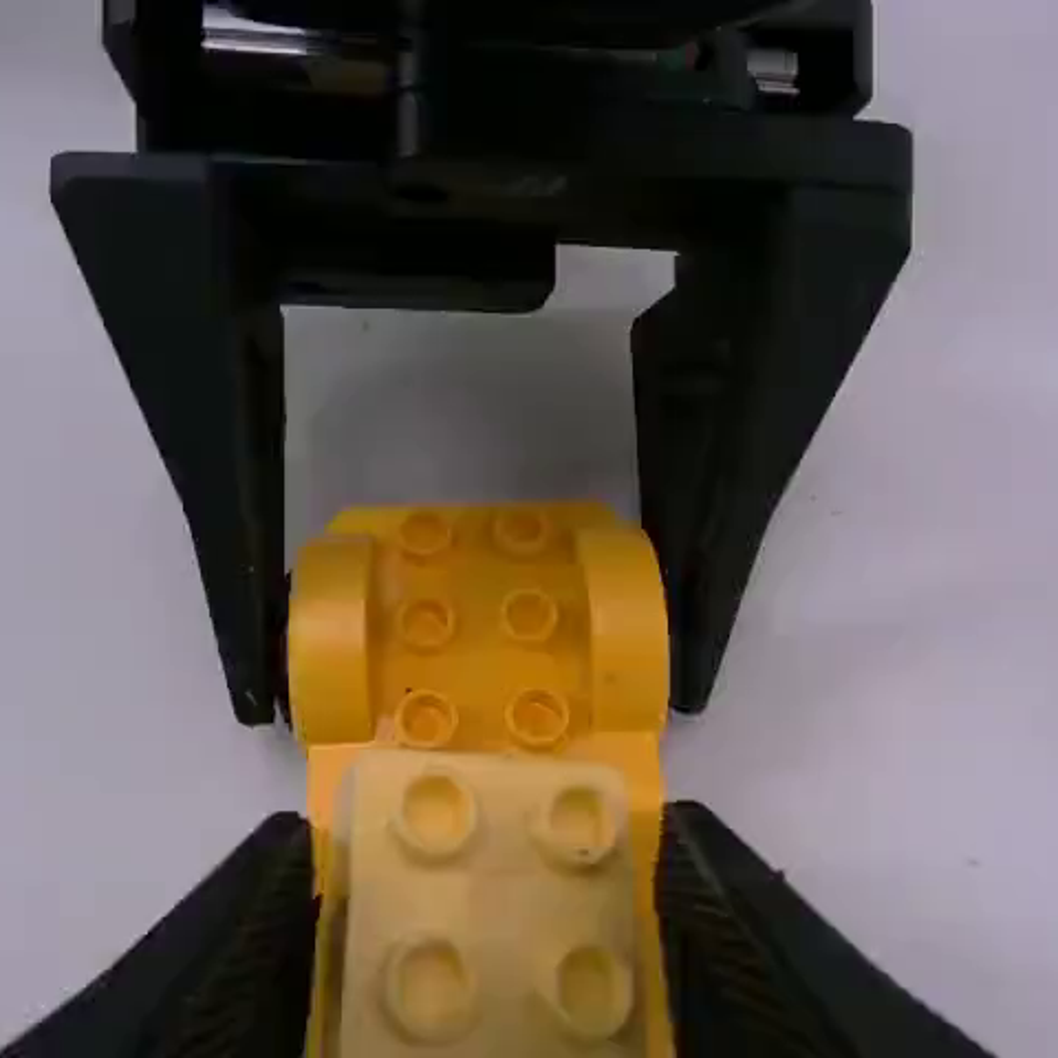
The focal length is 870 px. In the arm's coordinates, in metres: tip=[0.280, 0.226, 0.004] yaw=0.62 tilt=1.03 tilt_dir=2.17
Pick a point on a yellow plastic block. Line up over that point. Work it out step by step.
Yellow plastic block: pixel (479, 935)
Going straight down, the gripper lands at: (491, 856)
Gap right in the picture ≈ -0.001 m
Gap up in the picture ≈ -0.009 m
Picture right, in the arm's axes = (cos(yaw), sin(yaw)) = (cos(0.62), sin(0.62)) = (0.814, 0.581)
Picture up, in the arm's axes = (-sin(yaw), cos(yaw)) = (-0.581, 0.814)
Move = gap right * picture right + gap up * picture up = -0.001 * (0.814, 0.581) + (-0.009) * (-0.581, 0.814) = (0.004, -0.008) m
Goal = tip + move = (0.280, 0.226) + (0.004, -0.008) = (0.284, 0.218) m
Length of the move = sqrt(0.004^2 + (-0.008)^2) = 0.009 m
Already lined up (within 0.02 m)? 0.009 < 0.02, so yes
